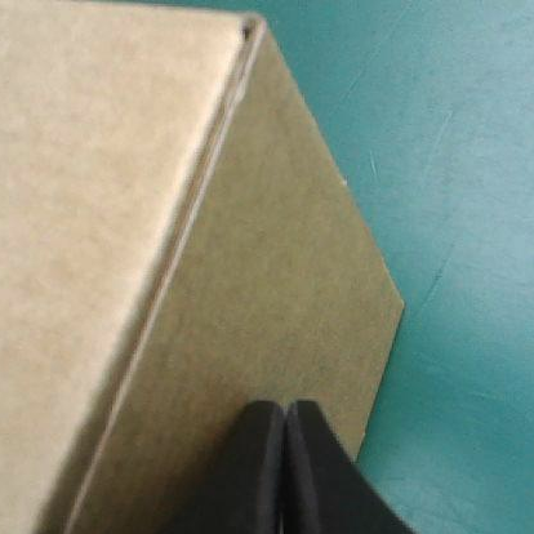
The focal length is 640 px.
**The box @ (120, 250) left of the gripper?
1. No
2. Yes**
2. Yes

